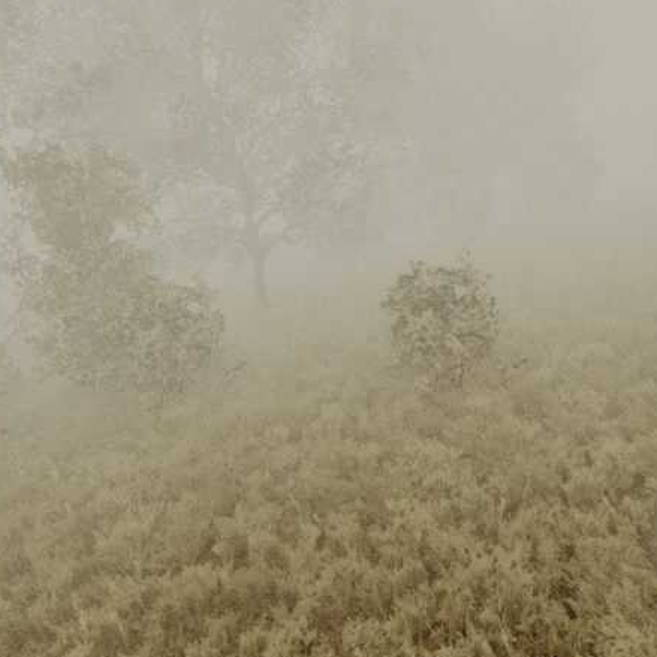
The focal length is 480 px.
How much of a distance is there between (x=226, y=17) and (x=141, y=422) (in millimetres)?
11068

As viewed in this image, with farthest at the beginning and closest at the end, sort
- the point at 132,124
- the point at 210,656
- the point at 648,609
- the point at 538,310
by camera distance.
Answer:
the point at 132,124 > the point at 538,310 > the point at 210,656 > the point at 648,609

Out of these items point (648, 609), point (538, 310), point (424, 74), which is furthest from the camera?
point (424, 74)

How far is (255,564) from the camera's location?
5143 millimetres

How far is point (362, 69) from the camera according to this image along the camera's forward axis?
15.6 metres

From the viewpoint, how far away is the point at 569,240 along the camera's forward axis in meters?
20.8

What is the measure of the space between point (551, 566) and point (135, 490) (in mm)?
5722

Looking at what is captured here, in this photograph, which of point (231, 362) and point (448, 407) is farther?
point (231, 362)

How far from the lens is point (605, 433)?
589 cm

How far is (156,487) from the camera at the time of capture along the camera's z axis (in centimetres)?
716

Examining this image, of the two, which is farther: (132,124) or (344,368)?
(132,124)

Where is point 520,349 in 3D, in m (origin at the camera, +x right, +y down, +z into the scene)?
(3.56, 0.39, 8.61)

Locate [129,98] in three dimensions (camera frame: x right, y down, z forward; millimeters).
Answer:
(-6143, -7185, 15336)

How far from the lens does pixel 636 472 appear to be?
17.0 ft

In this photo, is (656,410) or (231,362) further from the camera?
(231,362)

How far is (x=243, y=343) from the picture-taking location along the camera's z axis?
1376 centimetres

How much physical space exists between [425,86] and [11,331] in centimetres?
2535

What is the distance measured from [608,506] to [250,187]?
48.3 feet

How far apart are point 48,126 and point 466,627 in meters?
12.2

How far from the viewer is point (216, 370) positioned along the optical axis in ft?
39.8

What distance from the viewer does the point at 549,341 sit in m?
9.27

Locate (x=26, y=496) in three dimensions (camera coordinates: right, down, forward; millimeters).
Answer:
(-4747, 2644, 8042)
